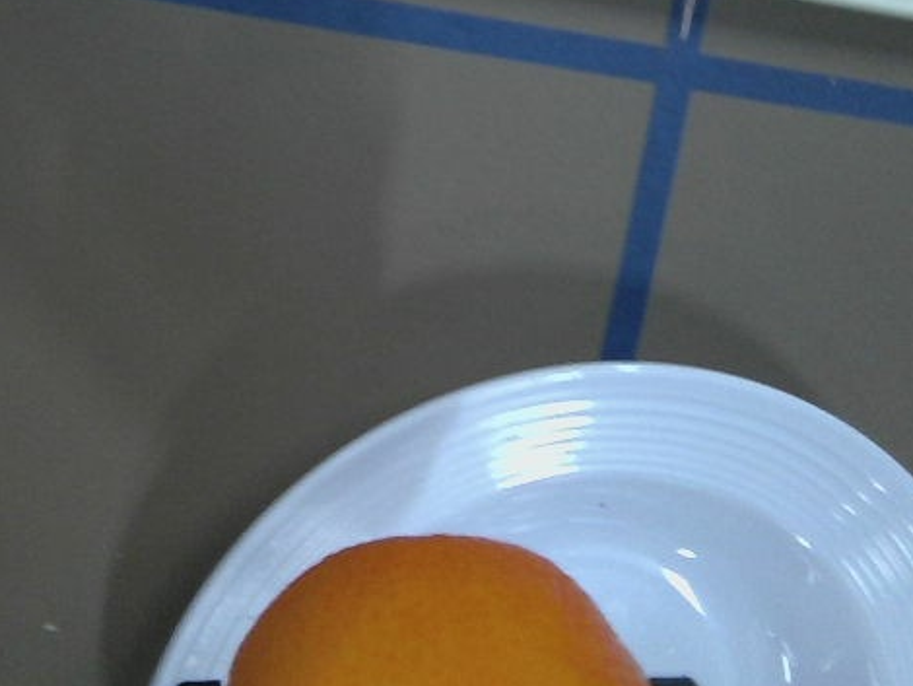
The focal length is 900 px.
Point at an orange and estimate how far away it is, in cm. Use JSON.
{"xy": [408, 611], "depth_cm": 13.7}
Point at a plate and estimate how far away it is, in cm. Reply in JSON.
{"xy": [752, 547], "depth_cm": 23.3}
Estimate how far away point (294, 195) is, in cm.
22.8
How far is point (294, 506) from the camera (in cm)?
20.9
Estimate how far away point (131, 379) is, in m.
0.229
